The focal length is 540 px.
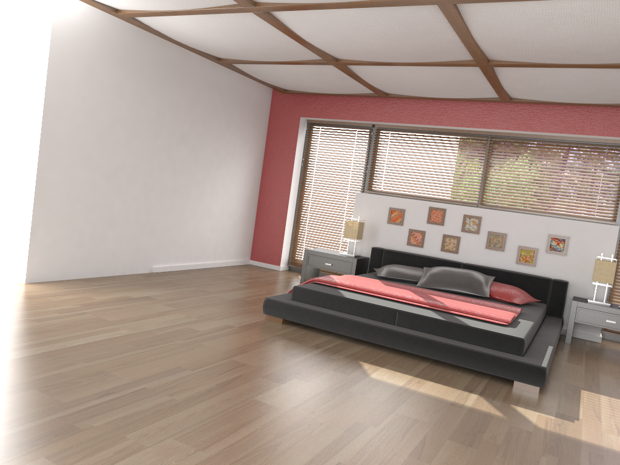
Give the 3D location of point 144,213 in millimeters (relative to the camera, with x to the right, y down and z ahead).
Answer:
(-1749, -201, 5671)

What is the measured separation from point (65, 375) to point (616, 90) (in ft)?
15.5

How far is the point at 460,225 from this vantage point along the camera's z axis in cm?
613

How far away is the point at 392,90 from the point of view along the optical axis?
5.98m

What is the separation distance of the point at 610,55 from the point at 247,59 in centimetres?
329

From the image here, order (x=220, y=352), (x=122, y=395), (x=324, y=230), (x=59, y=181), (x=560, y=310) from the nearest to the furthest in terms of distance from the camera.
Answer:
(x=122, y=395)
(x=220, y=352)
(x=59, y=181)
(x=560, y=310)
(x=324, y=230)

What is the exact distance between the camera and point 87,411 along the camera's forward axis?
2368 mm

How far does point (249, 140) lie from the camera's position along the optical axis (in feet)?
23.4

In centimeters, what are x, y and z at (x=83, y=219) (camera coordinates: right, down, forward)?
(-211, -12, 501)

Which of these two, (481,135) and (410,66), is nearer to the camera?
(410,66)

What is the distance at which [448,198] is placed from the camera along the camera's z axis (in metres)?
6.53

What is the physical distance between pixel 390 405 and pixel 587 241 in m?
3.65

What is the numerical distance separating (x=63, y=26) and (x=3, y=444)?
3685mm

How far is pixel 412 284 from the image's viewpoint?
5.59 meters

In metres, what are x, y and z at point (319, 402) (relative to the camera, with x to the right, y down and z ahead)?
(0.05, 0.90, 2.84)

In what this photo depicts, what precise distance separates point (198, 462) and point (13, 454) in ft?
2.18

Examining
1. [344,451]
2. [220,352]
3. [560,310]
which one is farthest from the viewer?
[560,310]

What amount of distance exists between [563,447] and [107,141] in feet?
14.6

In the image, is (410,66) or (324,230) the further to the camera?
(324,230)

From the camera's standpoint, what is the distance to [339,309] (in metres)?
4.31

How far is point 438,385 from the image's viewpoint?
340 centimetres

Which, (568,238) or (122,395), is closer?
(122,395)

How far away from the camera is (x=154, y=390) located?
2.69 meters
